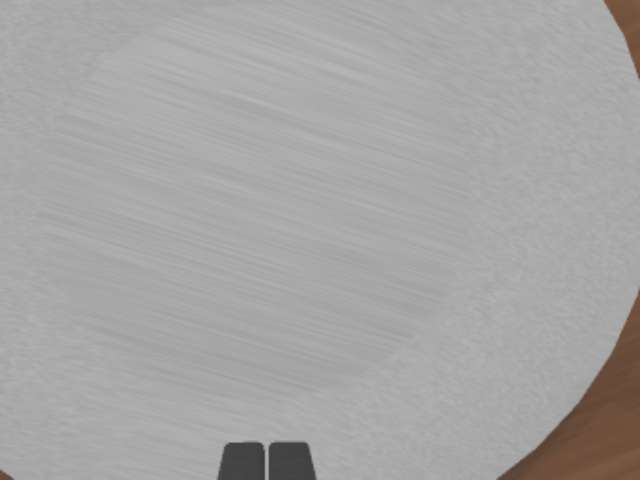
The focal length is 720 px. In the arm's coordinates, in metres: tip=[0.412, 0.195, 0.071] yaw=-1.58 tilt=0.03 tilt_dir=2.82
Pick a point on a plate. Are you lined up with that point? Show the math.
Plate: pixel (252, 172)
Going straight down, the gripper lands at: (268, 211)
Gap right in the picture ~ -0.005 m
Gap up in the picture ~ 0.015 m
Picture right, in the arm's axes = (cos(yaw), sin(yaw)) = (cos(-1.58), sin(-1.58)) = (-0.009, -1.000)
Picture up, in the arm's axes = (-sin(yaw), cos(yaw)) = (1.000, -0.009)
Move = gap right * picture right + gap up * picture up = -0.005 * (-0.009, -1.000) + 0.015 * (1.000, -0.009) = (0.015, 0.005) m
Target = tip + move = (0.412, 0.195) + (0.015, 0.005) = (0.427, 0.200) m
Distance to move = sqrt(0.015**2 + 0.005**2) = 0.016 m
Lined up (within 0.02 m)? 0.016 < 0.02, so yes
